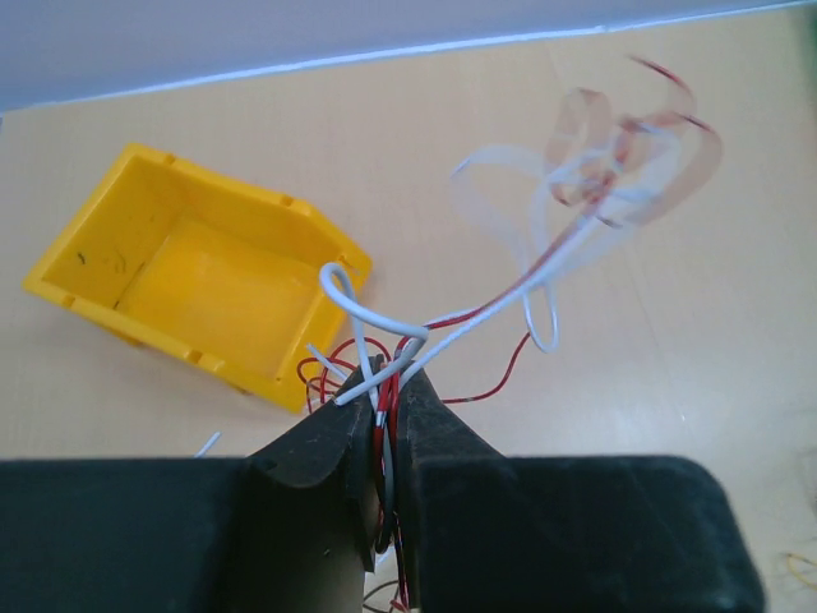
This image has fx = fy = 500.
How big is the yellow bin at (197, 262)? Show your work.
Real size ~ 18.2 cm
Opposite edges: (84, 205), (338, 331)
Apparent size = sqrt((338 - 84)**2 + (331 - 205)**2) = 284 px
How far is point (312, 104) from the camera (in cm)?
44.7
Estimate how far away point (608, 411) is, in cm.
34.6
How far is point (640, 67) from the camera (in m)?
0.462
